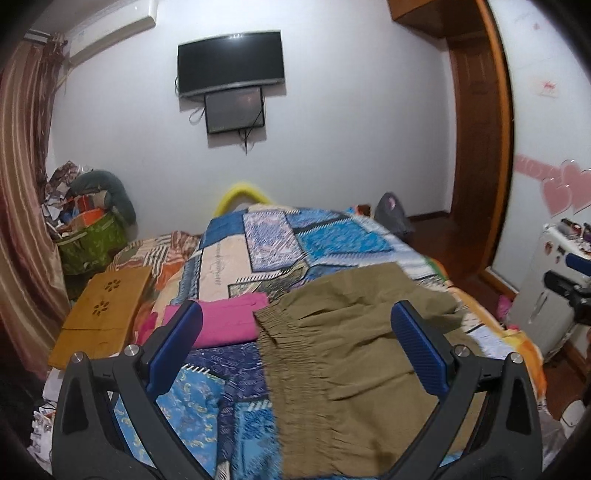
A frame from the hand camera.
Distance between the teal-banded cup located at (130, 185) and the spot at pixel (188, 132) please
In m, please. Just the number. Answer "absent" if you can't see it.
absent
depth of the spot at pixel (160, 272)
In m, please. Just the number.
0.860
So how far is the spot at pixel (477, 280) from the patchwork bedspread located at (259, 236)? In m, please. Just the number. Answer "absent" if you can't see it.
1.495
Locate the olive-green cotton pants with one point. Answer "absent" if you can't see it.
(347, 332)
